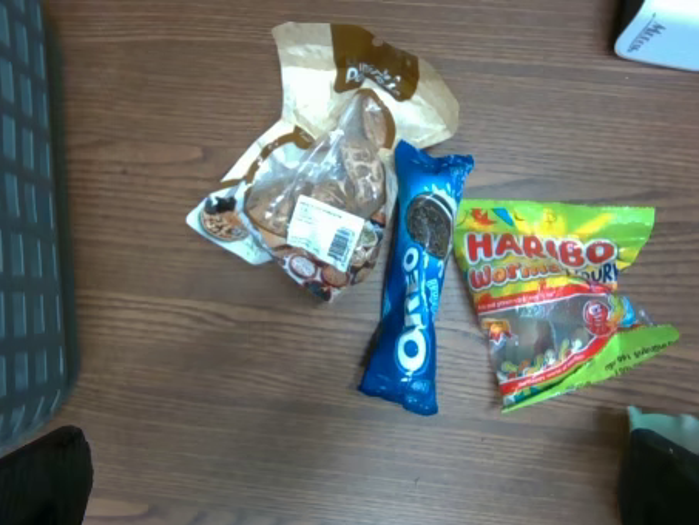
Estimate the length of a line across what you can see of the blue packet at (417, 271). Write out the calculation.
Real span ≈ 18.0 cm
Opposite edges: (398, 401), (435, 158)
Apparent span = sqrt((435 - 398)^2 + (401 - 158)^2) = 246 px
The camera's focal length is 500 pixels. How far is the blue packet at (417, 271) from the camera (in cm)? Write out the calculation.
Distance = focal length * real span / apparent span = 500 * 18.0 / 246 = 36.6 cm
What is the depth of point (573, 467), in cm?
38.8
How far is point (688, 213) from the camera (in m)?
0.40
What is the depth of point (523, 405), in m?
0.39
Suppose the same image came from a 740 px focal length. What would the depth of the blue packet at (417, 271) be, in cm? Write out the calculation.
Distance = focal length * real span / apparent span = 740 * 18.0 / 246 = 54.1 cm
